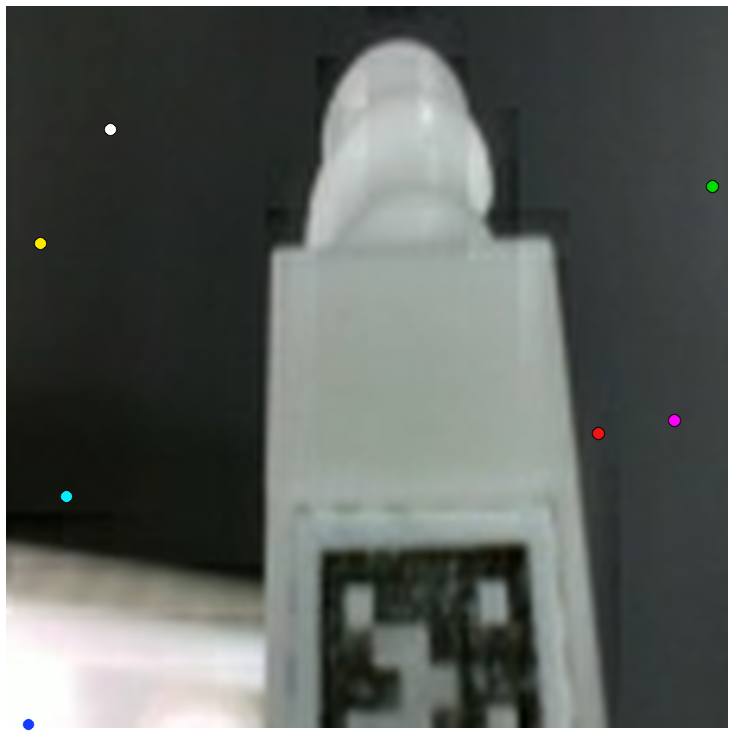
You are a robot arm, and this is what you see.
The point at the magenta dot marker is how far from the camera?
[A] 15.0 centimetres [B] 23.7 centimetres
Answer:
B
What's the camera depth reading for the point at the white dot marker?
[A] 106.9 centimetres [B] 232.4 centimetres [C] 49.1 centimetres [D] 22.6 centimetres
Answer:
D
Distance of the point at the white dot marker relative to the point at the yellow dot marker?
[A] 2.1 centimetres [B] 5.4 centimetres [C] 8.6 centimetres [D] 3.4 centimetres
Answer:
A
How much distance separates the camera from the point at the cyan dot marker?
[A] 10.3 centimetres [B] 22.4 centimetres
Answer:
B
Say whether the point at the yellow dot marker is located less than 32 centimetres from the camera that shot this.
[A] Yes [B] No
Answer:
A
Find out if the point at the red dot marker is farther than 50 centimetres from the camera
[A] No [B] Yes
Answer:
A
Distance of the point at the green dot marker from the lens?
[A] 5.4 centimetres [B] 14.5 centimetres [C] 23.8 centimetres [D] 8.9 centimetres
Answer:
C
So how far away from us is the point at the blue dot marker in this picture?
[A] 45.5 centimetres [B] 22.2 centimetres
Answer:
B
